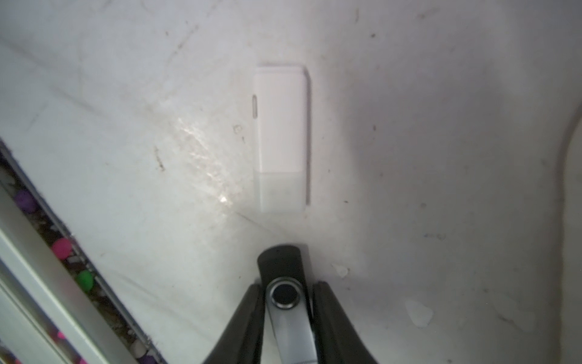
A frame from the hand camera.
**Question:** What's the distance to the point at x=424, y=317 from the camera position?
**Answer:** Approx. 3.9 inches.

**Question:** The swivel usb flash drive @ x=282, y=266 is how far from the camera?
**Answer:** Approx. 3.5 inches.

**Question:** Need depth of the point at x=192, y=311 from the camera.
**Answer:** Approx. 3.8 inches.

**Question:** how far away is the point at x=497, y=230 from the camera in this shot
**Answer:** Approx. 3.6 inches.

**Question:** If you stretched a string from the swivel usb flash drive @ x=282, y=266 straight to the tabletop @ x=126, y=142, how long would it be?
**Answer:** Approx. 3.1 inches.

